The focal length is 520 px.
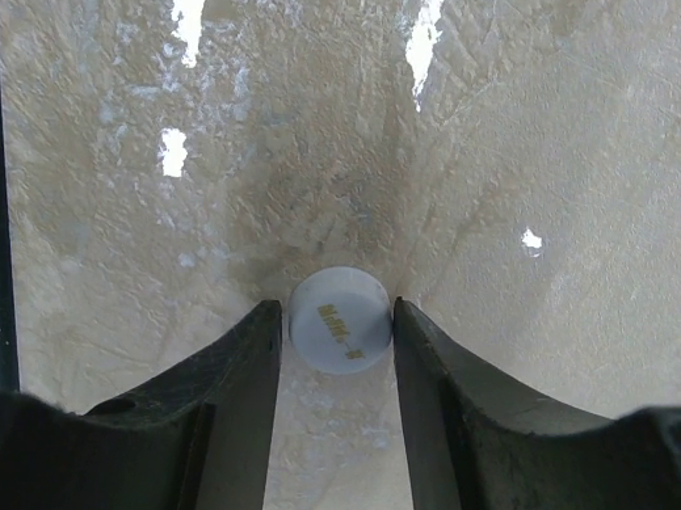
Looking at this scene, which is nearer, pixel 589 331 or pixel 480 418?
pixel 480 418

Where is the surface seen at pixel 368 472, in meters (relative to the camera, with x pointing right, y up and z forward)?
(0.010, -0.079, 0.187)

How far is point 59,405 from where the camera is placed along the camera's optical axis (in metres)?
0.17

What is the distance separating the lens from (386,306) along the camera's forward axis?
147 millimetres

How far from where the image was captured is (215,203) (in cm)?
13.9

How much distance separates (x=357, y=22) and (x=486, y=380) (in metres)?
0.09

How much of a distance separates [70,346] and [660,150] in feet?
0.59

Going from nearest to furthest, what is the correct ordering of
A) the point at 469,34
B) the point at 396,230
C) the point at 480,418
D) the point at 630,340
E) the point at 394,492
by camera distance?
the point at 480,418
the point at 469,34
the point at 396,230
the point at 630,340
the point at 394,492

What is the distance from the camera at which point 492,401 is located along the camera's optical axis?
0.07m

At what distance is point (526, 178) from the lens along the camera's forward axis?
5.49 inches

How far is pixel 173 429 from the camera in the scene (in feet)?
0.19

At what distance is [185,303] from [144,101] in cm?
5.8

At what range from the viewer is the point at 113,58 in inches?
4.79

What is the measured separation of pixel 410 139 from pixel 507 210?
0.04 metres

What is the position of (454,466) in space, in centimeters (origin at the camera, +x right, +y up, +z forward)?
(1.6, -2.9, 7.1)

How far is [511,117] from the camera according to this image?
13.2 centimetres

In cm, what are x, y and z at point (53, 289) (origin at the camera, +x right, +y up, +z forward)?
(-8.3, -1.0, 14.8)

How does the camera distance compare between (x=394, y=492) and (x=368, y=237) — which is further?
(x=394, y=492)

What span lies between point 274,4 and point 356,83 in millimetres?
26

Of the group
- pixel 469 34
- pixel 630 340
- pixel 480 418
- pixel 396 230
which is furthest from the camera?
pixel 630 340

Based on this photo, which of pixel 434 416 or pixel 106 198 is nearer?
pixel 434 416

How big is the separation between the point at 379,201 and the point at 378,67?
35 millimetres

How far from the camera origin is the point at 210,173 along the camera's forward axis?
13.5cm
